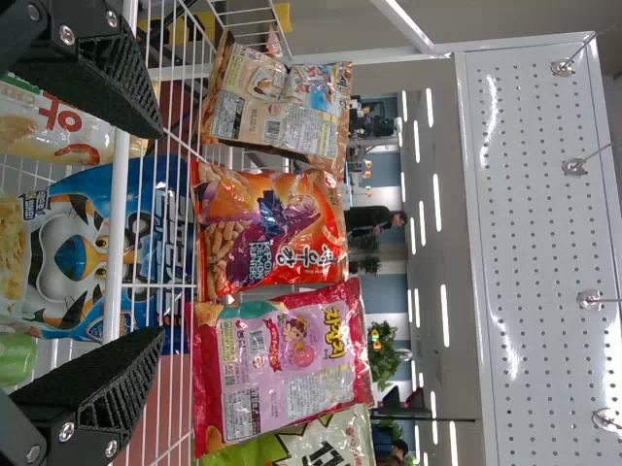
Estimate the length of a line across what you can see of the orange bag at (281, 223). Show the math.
Real span ≈ 19.6 cm
Edge pixels: (198, 229), (344, 220)
Span in the image = √((344 − 198)² + (229 − 220)²) = 146 px
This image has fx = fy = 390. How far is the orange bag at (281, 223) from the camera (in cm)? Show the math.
Distance from the camera = focal length × real span / span in the image = 390 × 19.6 / 146 = 52.4 cm
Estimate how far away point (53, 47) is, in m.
0.10
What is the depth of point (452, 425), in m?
5.33
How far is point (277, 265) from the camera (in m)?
0.49
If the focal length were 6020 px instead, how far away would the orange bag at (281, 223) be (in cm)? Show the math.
Distance from the camera = focal length × real span / span in the image = 6020 × 19.6 / 146 = 808.2 cm
